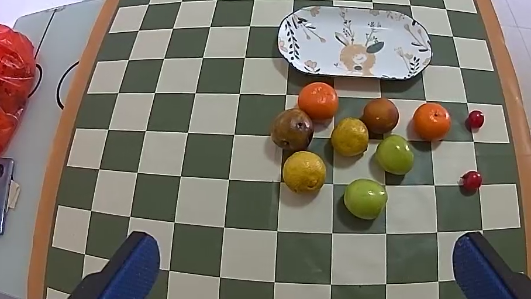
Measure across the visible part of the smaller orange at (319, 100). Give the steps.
Actual span ≈ 6.5 cm
Edge pixels: (304, 87), (335, 114)
Span in the image = √((335 − 304)² + (114 − 87)²) = 41 px
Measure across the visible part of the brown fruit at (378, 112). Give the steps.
Actual span ≈ 5.7 cm
Edge pixels: (370, 100), (390, 130)
Span in the image = √((390 − 370)² + (130 − 100)²) = 36 px
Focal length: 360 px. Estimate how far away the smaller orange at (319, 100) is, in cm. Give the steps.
Depth = focal length × actual span ÷ span in the image = 360 × 6.5 ÷ 41 = 57.1 cm
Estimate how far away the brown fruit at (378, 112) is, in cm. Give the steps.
Depth = focal length × actual span ÷ span in the image = 360 × 5.7 ÷ 36 = 57.0 cm
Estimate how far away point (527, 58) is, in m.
1.562
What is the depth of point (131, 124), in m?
0.594
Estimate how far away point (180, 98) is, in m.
0.614
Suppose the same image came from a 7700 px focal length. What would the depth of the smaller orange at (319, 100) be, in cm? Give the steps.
Depth = focal length × actual span ÷ span in the image = 7700 × 6.5 ÷ 41 = 1220.7 cm
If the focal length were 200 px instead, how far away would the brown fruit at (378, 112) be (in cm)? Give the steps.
Depth = focal length × actual span ÷ span in the image = 200 × 5.7 ÷ 36 = 31.7 cm
